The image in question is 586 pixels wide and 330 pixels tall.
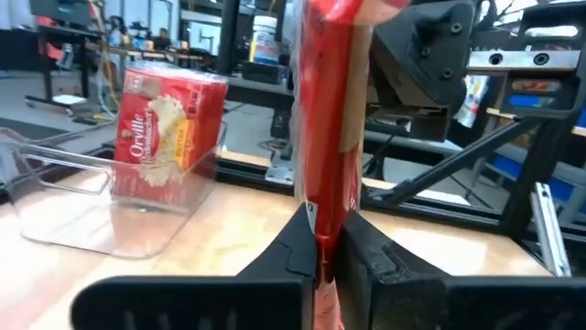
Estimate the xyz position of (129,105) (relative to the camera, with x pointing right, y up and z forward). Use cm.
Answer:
(-21.2, 7.9, 37.6)

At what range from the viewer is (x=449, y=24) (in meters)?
0.17

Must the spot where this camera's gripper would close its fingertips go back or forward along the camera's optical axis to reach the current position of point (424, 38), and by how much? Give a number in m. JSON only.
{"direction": "forward", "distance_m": 0.061}

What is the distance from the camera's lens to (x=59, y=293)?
0.796 ft

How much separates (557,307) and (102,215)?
0.41 m

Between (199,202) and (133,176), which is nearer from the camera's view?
(133,176)

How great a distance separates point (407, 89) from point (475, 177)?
3.96m

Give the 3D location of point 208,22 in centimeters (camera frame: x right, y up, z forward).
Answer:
(-130.5, 217.5, 441.7)

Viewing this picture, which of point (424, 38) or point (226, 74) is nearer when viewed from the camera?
point (424, 38)

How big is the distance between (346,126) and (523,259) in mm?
521

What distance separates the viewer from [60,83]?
403.6 centimetres

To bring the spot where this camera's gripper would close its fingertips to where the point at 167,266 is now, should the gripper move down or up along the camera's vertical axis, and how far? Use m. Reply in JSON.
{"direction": "down", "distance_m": 0.080}

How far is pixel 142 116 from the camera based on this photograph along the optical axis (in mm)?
376

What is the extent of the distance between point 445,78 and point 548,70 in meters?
0.05

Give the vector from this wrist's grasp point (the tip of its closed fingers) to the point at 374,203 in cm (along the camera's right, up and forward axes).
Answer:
(12.6, -4.3, 39.6)

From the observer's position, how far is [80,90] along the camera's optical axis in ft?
13.43

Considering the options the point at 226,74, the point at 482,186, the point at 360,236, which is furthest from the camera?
the point at 482,186

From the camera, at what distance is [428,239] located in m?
0.45

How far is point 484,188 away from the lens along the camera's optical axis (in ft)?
10.93

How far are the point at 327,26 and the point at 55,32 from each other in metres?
4.93

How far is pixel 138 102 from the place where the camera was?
0.38 meters

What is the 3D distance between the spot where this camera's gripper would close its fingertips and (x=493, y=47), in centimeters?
15.3

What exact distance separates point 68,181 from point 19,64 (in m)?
5.34

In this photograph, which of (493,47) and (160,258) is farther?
(160,258)

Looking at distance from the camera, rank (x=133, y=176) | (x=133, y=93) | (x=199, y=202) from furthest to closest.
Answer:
(x=199, y=202), (x=133, y=93), (x=133, y=176)

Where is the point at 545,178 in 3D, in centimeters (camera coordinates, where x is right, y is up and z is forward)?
(40.5, -1.7, 47.6)

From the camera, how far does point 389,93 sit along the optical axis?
0.581 ft
